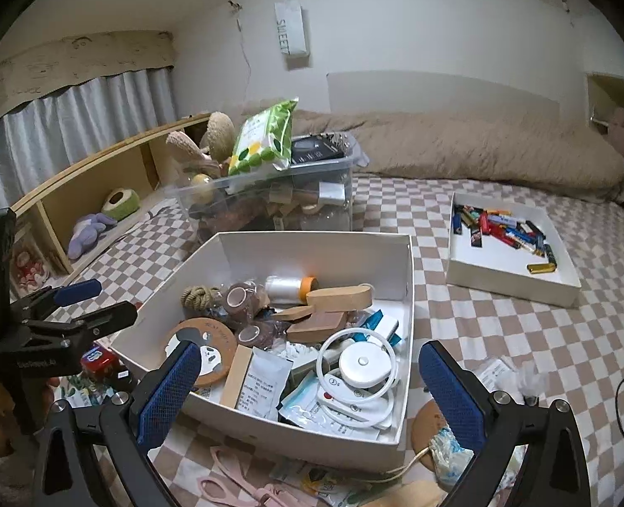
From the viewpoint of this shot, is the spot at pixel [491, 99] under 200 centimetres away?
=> yes
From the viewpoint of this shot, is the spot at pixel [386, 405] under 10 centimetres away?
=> no
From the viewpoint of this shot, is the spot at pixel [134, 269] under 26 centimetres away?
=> no
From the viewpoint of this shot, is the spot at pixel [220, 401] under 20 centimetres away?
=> no
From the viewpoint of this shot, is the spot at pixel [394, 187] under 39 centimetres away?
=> no
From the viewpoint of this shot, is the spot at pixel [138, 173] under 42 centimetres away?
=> no
